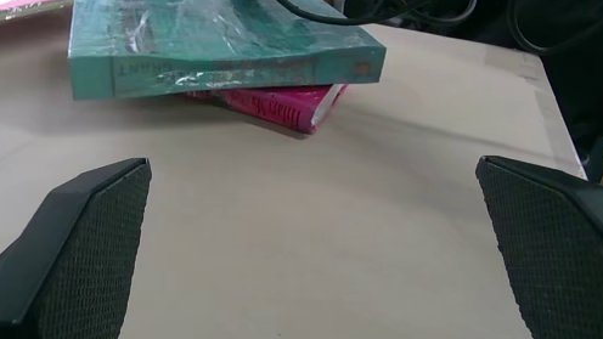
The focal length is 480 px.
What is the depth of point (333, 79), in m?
0.378
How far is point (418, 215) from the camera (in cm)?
29.5
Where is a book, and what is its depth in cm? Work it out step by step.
Location: (210, 39)
Edge pixels: (69, 47), (367, 32)
Apparent span = √((367 − 69)² + (47 − 32)²) = 298 px
Real span ≈ 23.3 cm
Depth = focal length × real span / apparent span = 480 × 23.3 / 298 = 37.5 cm
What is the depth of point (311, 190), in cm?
30.9
